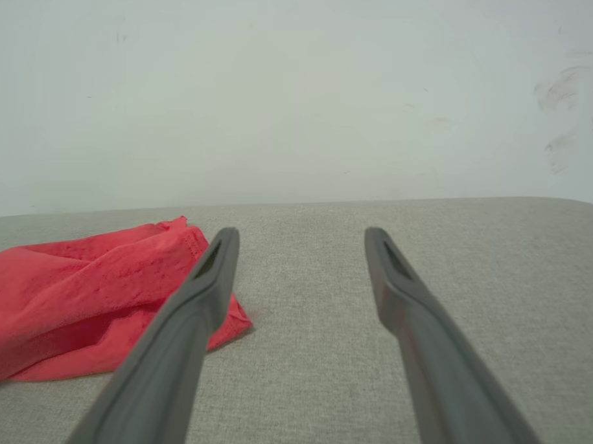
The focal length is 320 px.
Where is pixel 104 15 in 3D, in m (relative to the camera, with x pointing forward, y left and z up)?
(0.526, 0.332, 0.358)

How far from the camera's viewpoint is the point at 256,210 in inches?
17.63

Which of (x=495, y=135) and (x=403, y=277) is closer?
(x=403, y=277)

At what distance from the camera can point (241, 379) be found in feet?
0.691

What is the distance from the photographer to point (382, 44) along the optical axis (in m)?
0.497

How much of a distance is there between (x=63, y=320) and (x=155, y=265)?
0.231 ft

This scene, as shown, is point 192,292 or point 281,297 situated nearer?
point 192,292

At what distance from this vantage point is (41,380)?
0.220 meters

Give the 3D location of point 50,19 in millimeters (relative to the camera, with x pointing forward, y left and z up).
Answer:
(538, 442, 364)

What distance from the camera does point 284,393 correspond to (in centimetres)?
20.1

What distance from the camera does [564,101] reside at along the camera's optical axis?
0.501 metres

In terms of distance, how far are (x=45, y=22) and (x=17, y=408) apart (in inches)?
25.51

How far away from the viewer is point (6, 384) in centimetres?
22.0

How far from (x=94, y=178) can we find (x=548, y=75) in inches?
34.81

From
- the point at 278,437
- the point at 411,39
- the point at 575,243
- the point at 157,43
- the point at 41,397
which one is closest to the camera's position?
the point at 278,437

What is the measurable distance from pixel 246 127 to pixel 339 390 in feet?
1.633

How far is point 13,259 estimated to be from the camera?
0.799 ft
